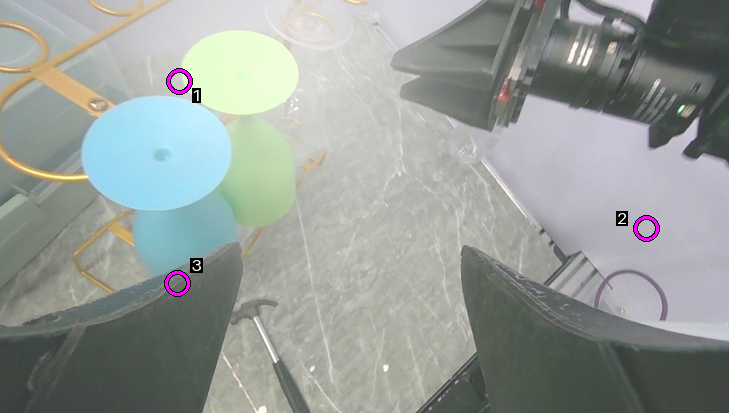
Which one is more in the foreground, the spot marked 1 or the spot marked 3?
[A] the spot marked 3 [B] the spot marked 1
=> [A]
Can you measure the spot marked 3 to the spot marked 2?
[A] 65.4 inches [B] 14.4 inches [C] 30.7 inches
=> [C]
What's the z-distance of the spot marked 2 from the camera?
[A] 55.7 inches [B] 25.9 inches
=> [B]
